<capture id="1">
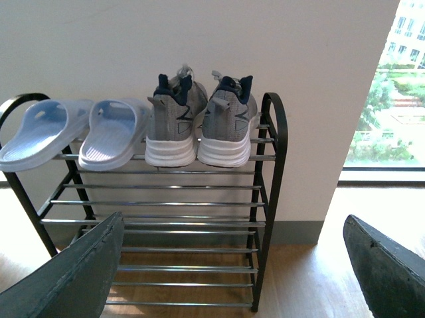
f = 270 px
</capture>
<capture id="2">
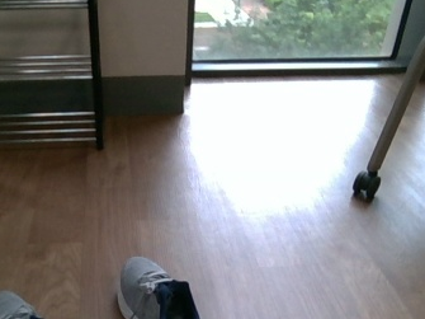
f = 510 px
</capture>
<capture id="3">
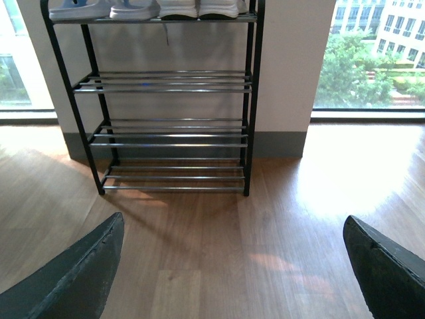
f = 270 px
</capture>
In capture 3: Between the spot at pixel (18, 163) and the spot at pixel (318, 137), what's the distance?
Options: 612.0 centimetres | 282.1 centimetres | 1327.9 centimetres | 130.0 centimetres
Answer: 130.0 centimetres
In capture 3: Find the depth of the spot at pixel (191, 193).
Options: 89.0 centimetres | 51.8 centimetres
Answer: 89.0 centimetres
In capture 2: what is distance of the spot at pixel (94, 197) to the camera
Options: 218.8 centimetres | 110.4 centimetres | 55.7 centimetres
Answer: 110.4 centimetres
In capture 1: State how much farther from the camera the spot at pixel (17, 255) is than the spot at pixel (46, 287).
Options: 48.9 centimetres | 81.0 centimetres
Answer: 81.0 centimetres
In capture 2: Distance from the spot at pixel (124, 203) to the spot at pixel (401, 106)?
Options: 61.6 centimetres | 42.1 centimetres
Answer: 61.6 centimetres
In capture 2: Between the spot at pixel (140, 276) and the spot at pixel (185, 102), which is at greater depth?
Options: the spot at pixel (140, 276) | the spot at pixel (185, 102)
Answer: the spot at pixel (185, 102)
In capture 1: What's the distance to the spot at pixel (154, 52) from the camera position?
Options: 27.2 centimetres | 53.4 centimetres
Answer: 53.4 centimetres
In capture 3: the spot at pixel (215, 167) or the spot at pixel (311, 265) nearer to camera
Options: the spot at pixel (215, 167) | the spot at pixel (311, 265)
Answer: the spot at pixel (311, 265)
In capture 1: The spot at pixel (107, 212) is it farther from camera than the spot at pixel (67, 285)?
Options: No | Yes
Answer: Yes
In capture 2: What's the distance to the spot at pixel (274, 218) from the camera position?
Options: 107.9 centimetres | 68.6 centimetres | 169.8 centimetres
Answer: 107.9 centimetres
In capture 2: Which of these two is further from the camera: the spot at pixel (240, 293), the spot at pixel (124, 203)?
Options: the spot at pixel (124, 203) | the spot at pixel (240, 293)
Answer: the spot at pixel (124, 203)
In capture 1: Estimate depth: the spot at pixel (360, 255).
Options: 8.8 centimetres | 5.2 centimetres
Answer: 8.8 centimetres
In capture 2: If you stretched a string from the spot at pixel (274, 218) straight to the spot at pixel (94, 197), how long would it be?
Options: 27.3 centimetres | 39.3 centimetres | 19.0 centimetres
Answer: 39.3 centimetres
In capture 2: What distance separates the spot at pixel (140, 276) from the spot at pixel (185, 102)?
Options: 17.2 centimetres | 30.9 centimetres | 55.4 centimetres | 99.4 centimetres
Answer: 99.4 centimetres
